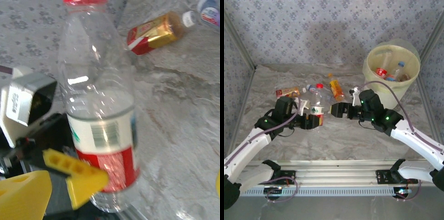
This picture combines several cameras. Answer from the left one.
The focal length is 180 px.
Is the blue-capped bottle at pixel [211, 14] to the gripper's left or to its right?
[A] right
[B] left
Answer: A
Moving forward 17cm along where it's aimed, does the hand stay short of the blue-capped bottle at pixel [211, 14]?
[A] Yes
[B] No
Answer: A
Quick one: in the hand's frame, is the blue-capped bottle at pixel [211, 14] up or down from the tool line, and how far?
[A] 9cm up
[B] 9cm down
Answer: A
